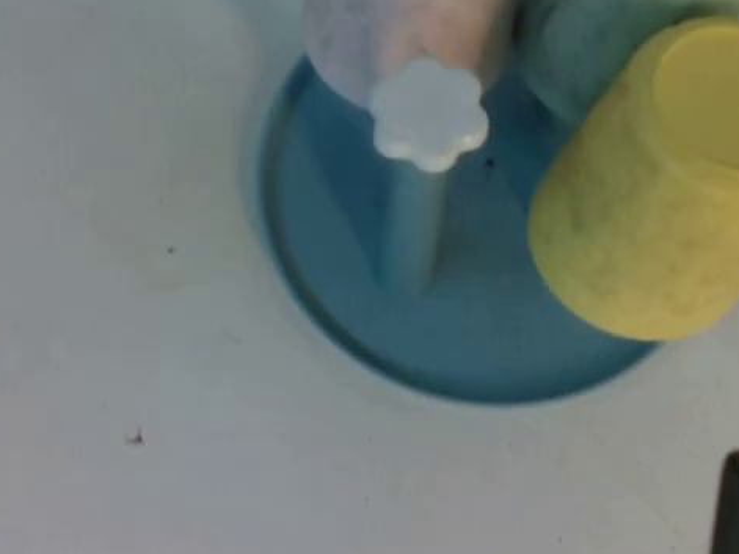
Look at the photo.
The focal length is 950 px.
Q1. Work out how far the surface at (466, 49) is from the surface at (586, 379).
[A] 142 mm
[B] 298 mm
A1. A

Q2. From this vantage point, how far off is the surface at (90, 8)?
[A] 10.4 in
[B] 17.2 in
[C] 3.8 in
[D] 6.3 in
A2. B

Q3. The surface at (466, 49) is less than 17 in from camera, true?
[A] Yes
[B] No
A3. A

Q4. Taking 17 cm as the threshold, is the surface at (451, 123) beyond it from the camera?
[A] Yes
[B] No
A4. A

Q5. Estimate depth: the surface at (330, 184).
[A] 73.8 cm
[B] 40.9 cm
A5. B

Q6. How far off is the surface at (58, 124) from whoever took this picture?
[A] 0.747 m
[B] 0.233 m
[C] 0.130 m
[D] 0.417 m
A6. D

